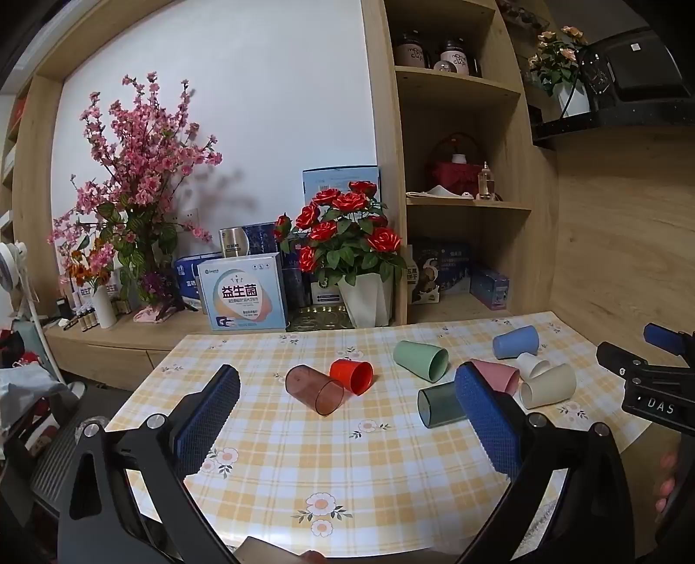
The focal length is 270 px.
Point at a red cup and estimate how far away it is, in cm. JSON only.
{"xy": [352, 376], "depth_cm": 46.9}
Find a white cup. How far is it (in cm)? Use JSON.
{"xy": [532, 363], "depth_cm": 42.1}
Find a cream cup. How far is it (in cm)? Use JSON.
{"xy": [548, 386], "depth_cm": 35.3}
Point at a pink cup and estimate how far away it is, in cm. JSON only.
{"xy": [500, 374], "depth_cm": 39.9}
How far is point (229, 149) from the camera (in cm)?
92.5
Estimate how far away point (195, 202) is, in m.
0.99
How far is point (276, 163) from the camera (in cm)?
94.9
